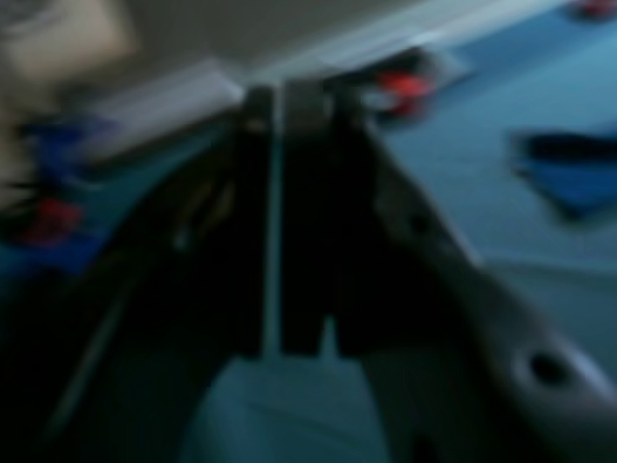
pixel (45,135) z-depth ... 59.6 centimetres
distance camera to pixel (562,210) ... 48.1 centimetres
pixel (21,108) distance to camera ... 80.3 centimetres
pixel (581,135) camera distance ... 52.9 centimetres
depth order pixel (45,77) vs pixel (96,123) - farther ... pixel (45,77)
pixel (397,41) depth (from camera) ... 70.6 centimetres
